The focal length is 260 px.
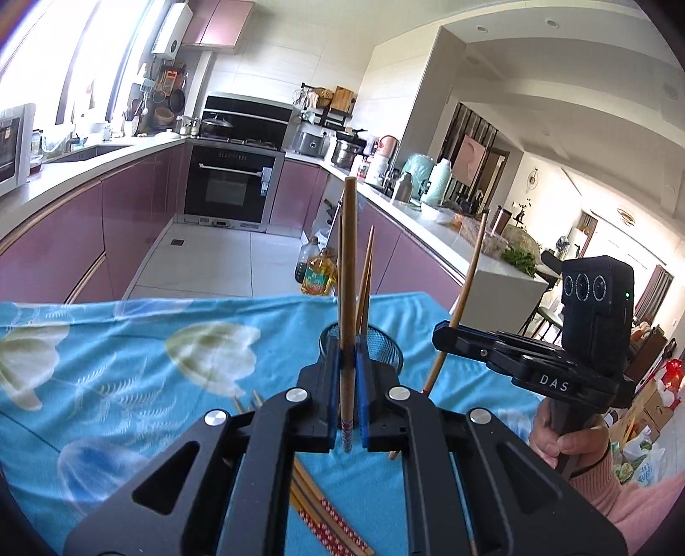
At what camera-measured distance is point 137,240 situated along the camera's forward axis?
1.170 metres

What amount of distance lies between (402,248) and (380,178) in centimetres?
86.5

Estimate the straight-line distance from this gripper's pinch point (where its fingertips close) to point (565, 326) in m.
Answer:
0.205

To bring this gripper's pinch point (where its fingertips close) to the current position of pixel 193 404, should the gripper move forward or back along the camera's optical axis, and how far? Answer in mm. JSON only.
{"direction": "forward", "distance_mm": 95}

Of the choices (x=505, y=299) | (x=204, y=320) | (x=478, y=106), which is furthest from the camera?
(x=478, y=106)

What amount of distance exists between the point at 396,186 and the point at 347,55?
2.059m

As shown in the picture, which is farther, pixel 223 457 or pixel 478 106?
pixel 478 106

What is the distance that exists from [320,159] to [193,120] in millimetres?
1322

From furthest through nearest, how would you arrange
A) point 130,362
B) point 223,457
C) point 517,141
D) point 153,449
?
point 517,141 → point 130,362 → point 153,449 → point 223,457

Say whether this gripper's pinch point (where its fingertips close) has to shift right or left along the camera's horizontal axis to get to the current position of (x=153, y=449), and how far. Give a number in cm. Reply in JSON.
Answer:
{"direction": "left", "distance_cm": 18.4}

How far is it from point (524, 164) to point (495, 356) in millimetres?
5364

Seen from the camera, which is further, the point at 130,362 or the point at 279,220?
the point at 279,220

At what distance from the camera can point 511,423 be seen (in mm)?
316

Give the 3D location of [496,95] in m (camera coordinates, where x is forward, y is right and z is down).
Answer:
(2.009, 1.652, -1.978)

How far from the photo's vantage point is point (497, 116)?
2.864 meters

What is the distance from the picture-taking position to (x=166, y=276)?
4.628 ft

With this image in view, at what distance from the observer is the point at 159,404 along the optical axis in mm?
204

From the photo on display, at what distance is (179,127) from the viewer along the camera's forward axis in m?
1.830

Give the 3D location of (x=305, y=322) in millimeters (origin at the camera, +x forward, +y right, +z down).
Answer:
(406, -62, 72)

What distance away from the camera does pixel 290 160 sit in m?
2.107

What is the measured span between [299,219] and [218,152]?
39.27 inches

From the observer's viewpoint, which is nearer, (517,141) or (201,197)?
(201,197)

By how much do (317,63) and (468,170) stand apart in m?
2.596

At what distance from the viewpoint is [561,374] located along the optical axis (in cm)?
10.8

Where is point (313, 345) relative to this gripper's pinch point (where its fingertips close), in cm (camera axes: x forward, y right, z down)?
(24.1, -4.5, 6.6)

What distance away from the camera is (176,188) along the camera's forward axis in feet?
6.071

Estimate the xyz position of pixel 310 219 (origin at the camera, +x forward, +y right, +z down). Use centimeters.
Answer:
(238.5, -32.1, -52.3)
